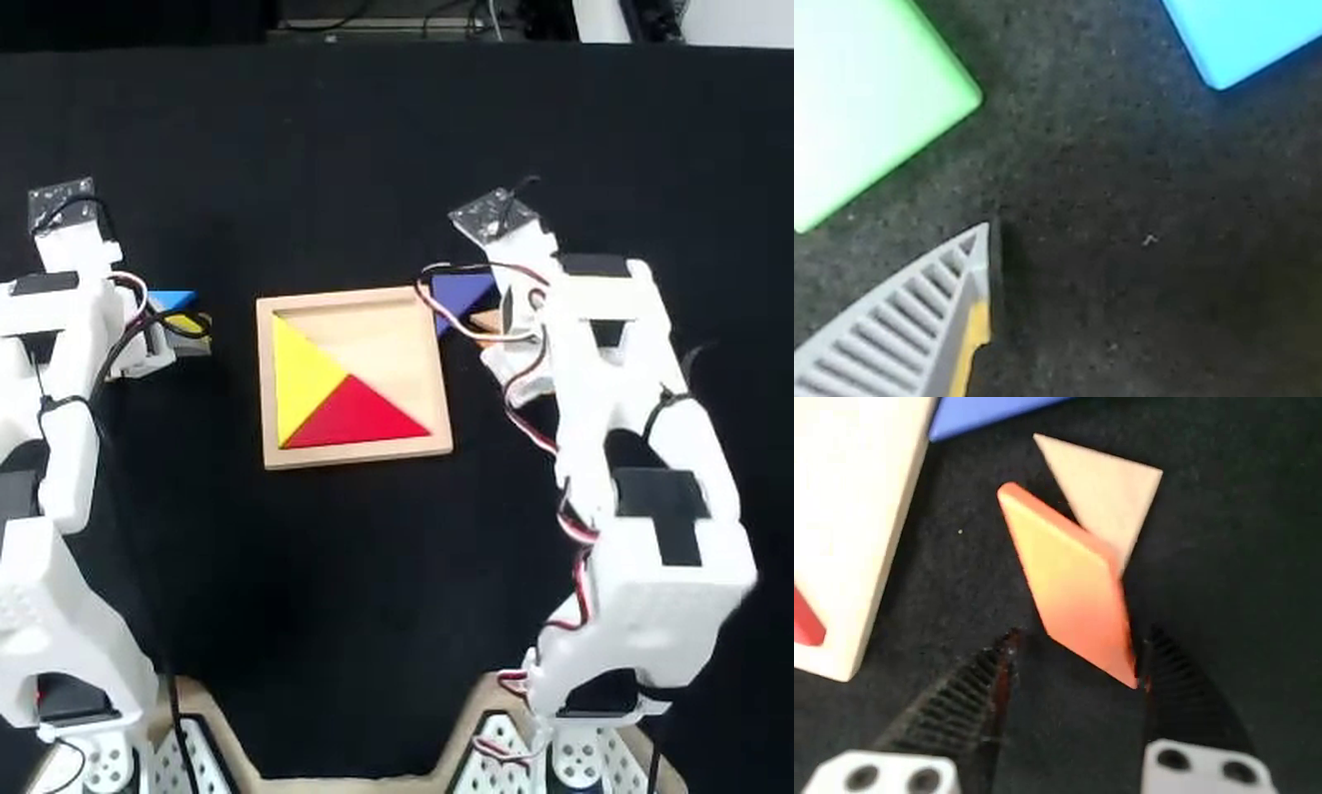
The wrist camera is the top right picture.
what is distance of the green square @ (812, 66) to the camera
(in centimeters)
10.3 cm
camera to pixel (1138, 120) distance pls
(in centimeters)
11.9 cm
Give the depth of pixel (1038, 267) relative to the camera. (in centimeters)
12.6 cm
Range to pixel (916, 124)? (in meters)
0.107 m
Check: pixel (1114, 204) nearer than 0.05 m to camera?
no
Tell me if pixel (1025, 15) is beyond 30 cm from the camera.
no
